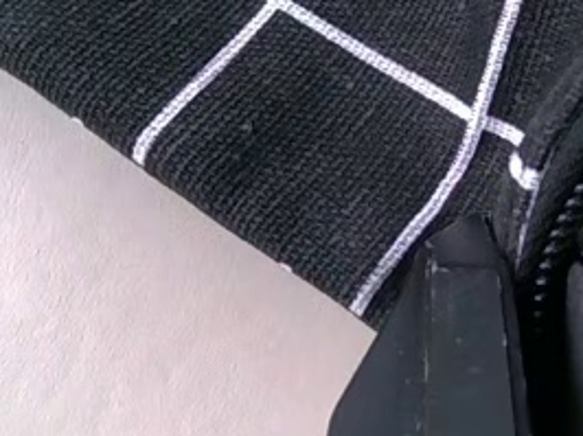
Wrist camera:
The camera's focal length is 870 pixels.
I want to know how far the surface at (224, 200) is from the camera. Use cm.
11.6 centimeters.
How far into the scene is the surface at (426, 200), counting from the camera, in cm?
10.8 centimeters.
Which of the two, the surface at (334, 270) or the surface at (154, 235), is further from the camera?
The surface at (154, 235).
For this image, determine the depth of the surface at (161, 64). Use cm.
12.2 centimeters.
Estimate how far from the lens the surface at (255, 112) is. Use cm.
11.7 centimeters.
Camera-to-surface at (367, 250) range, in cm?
10.9 centimeters.
